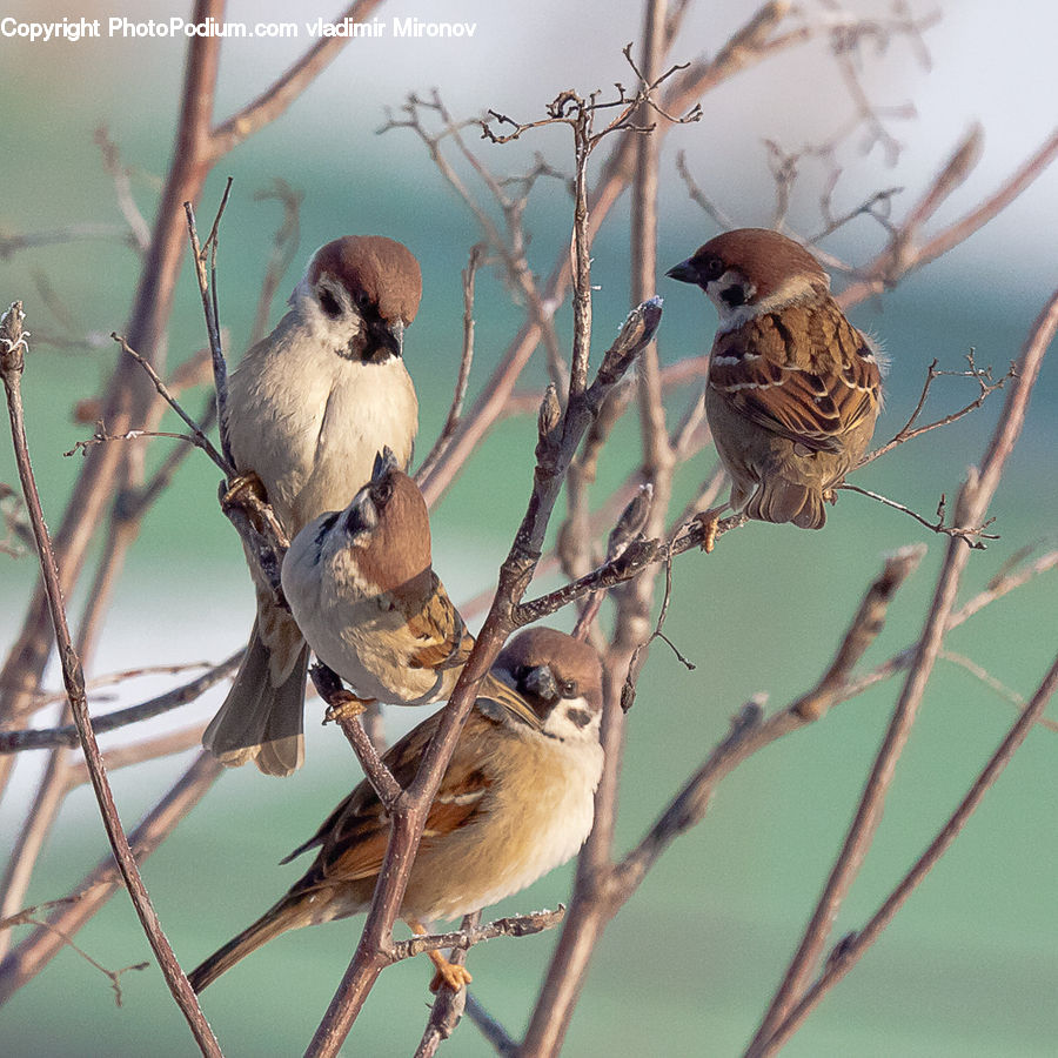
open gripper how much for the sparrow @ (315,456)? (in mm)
approx. 44 millimeters
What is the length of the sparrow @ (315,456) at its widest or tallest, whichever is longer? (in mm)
approx. 135 millimeters
